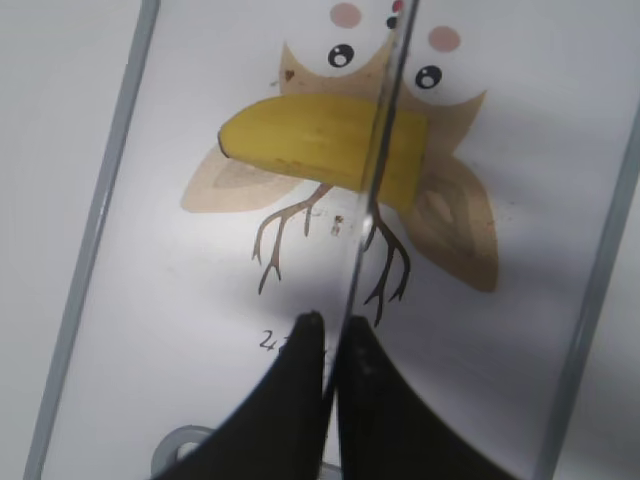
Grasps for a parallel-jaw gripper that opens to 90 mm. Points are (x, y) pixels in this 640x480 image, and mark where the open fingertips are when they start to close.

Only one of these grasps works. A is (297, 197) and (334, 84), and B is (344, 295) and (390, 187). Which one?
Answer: A

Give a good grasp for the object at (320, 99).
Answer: [[305, 209], [340, 75]]

